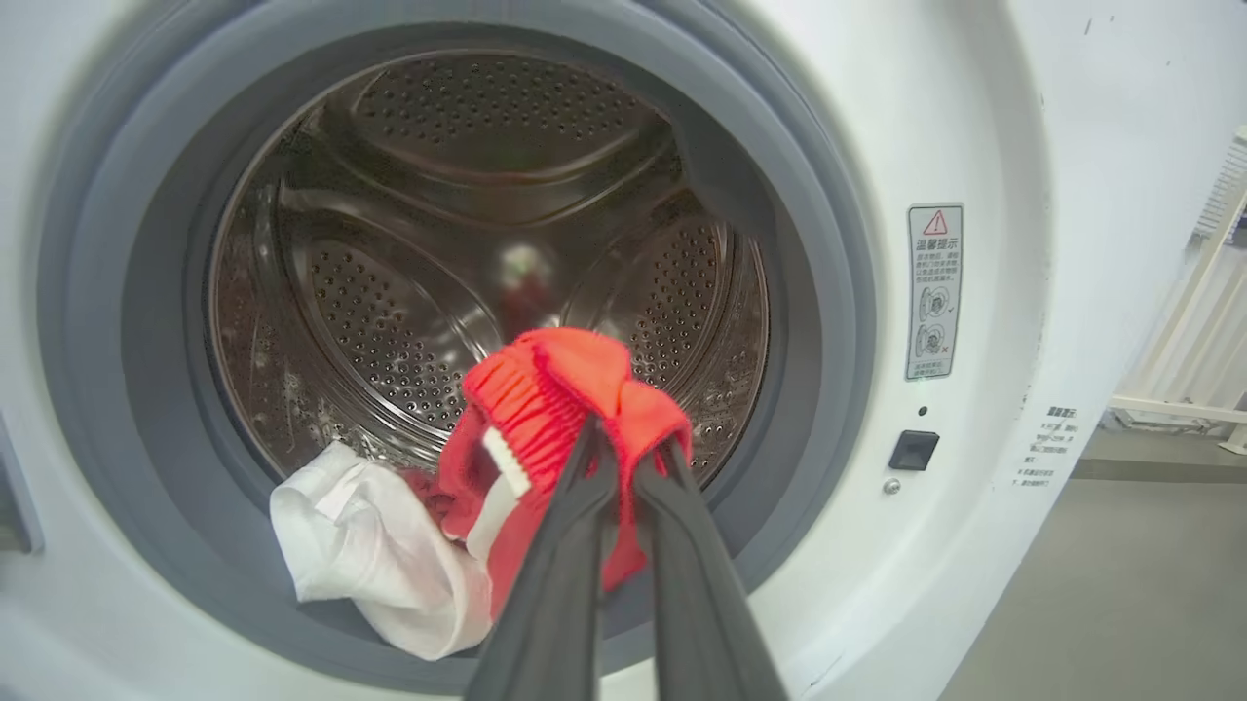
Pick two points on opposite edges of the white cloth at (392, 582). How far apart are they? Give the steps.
Actual span ≈ 12.7 cm
Endpoints: (290, 478), (458, 650)
Span in pixels = √((458 − 290)² + (650 − 478)²) = 240 px
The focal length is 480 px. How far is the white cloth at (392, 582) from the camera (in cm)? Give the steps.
Distance = focal length × actual span ÷ span in pixels = 480 × 12.7 ÷ 240 = 25.4 cm
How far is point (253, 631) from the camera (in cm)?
21.8
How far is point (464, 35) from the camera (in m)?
0.159
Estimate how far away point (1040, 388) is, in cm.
22.1
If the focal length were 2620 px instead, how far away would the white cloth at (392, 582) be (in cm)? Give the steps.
Distance = focal length × actual span ÷ span in pixels = 2620 × 12.7 ÷ 240 = 138.6 cm
